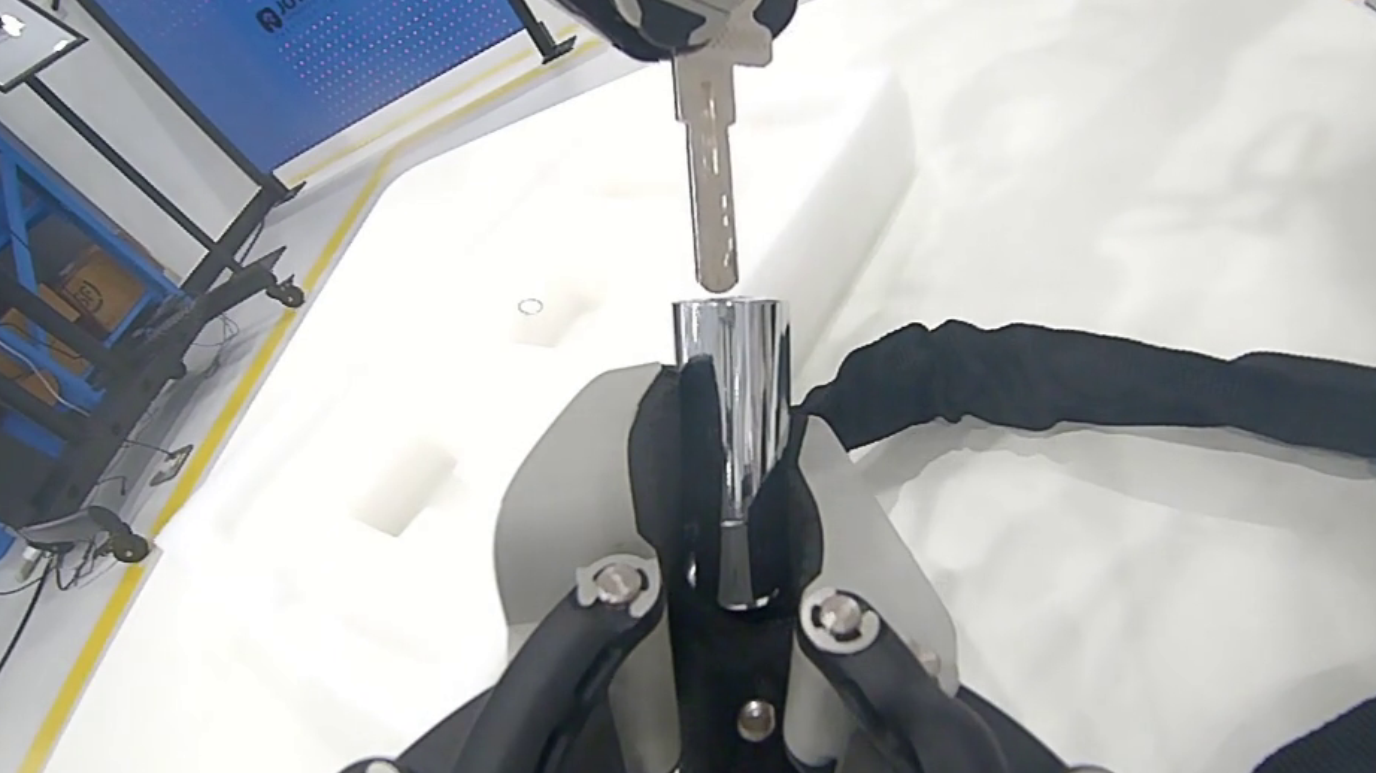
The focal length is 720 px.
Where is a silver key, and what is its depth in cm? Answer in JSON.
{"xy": [711, 160], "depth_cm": 11.2}
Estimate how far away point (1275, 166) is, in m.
0.242
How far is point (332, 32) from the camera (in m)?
2.741
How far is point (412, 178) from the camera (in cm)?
58.1
